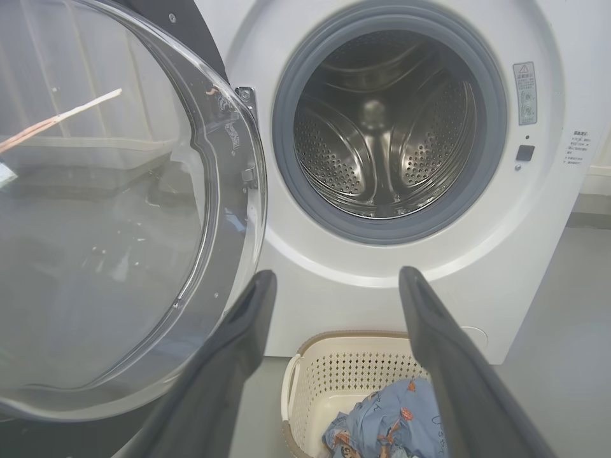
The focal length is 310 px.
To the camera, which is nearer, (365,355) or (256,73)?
(256,73)

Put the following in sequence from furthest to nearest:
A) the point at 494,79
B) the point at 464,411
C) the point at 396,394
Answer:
the point at 396,394 → the point at 494,79 → the point at 464,411

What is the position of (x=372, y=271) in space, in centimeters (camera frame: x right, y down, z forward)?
(11.4, 7.3, 53.3)

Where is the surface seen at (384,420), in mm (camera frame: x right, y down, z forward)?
(108, 264, 427)

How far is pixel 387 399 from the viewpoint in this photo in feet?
1.485

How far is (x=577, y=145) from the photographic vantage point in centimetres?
37.7

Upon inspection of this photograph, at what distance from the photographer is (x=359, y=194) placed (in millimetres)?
505

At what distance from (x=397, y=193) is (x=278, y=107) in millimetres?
223

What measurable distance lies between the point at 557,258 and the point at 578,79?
81.4 cm

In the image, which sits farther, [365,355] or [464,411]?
[365,355]

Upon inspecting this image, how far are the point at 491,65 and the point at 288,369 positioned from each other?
1.621ft

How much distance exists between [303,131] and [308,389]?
42.1 centimetres

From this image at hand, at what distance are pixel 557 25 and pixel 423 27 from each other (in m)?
0.155

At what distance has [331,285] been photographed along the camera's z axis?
0.537 metres

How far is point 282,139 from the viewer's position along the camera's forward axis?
43.4 cm

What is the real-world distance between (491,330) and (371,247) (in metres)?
0.282

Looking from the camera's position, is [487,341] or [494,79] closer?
[494,79]

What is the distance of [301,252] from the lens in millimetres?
526

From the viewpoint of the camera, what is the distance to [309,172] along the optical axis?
47.3 cm

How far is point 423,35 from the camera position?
358mm

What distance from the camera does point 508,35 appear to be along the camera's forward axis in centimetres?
34.2

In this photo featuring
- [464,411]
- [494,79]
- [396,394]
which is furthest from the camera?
[396,394]

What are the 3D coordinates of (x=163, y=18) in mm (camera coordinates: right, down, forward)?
(-115, -171, 262)
